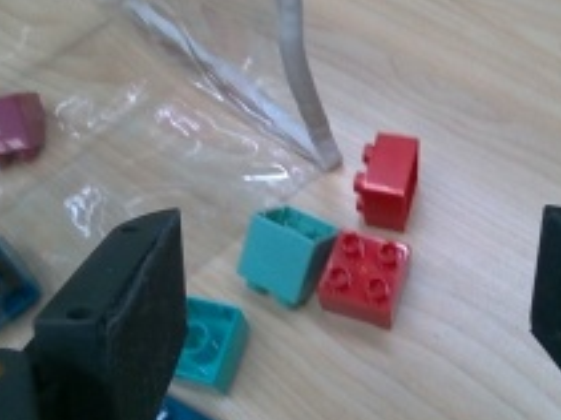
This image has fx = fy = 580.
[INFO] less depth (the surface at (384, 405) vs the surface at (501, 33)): the surface at (384, 405)
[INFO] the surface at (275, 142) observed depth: 30.3 cm
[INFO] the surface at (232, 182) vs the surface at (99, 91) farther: the surface at (99, 91)
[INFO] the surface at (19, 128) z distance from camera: 31.7 cm
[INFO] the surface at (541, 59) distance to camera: 30.1 cm
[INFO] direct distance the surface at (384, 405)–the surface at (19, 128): 23.6 cm
